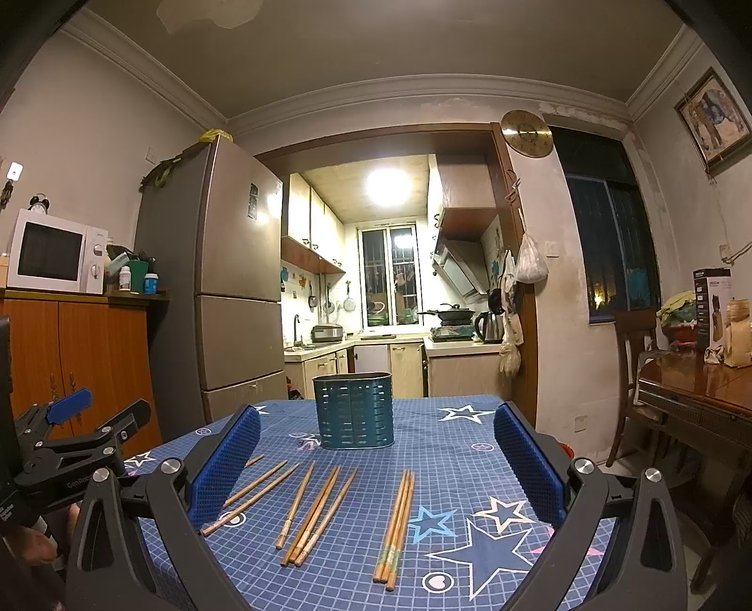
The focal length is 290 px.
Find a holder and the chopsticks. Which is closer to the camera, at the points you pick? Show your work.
Holder: pixel (354, 411), depth ≈ 52.2 cm
Chopsticks: pixel (320, 508), depth ≈ 31.1 cm
Compare the depths: 31.1 < 52.2
Closer to the camera: chopsticks
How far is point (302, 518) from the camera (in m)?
0.291
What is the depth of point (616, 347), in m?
1.262
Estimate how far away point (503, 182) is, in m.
1.428
